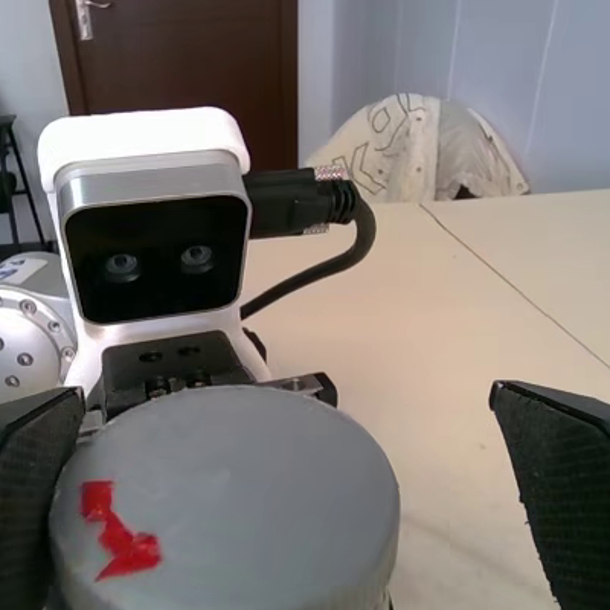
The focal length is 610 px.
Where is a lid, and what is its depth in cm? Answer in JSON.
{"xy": [226, 519], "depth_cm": 7.6}
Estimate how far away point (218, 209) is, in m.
0.136
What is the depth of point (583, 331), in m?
0.452
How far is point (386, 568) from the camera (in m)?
0.075
